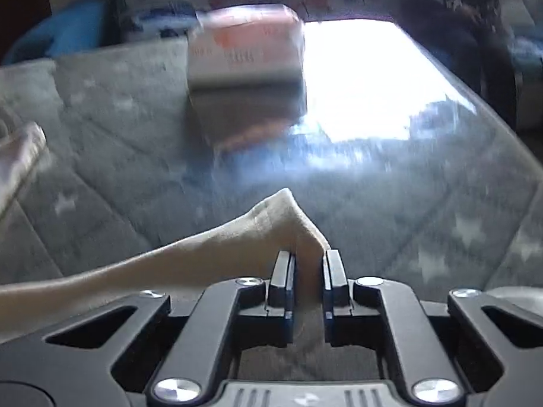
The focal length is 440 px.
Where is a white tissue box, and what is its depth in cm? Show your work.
Position in the image: (238, 45)
Endpoints: (188, 48), (303, 42)
Size in pixels = sqrt((303 - 188)^2 + (48 - 42)^2) = 115 px
Physical size: about 11.8 cm
Depth = focal length * physical size / size in pixels = 440 * 11.8 / 115 = 45.1 cm
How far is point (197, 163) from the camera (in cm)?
32.6
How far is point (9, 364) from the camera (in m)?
0.052
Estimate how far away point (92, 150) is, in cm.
34.9
